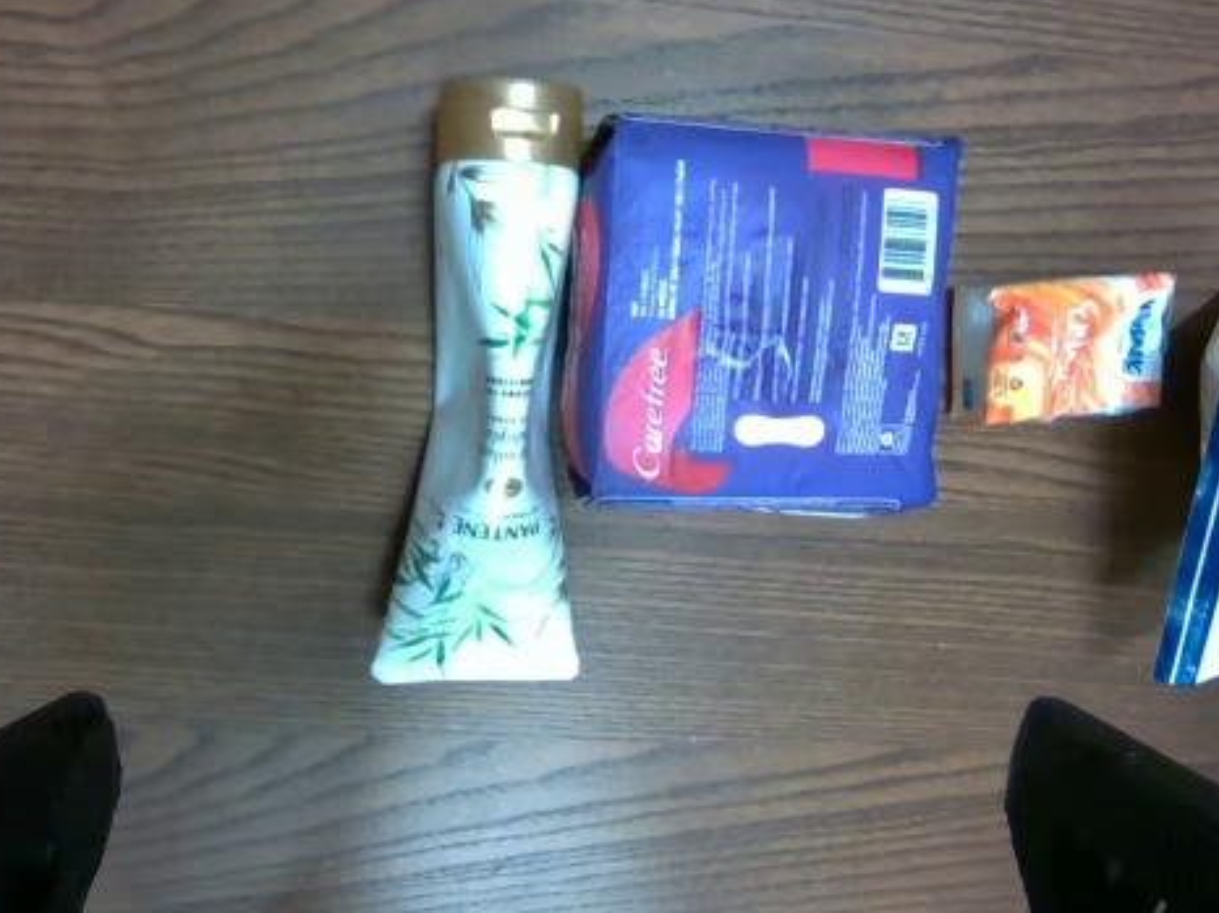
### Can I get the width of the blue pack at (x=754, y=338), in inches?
4.8 in.

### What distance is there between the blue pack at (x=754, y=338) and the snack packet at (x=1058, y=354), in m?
0.126 m.

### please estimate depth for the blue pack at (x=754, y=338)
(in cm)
26.8 cm.

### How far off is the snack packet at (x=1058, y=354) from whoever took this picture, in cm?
30.6 cm.

